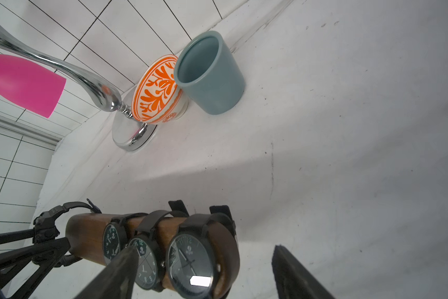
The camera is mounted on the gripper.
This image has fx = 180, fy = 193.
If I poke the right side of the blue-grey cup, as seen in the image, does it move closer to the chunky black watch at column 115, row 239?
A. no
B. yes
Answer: B. yes
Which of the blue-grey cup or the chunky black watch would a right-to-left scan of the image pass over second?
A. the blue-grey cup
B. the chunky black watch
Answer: B. the chunky black watch
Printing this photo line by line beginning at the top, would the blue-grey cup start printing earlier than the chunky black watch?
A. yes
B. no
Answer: A. yes
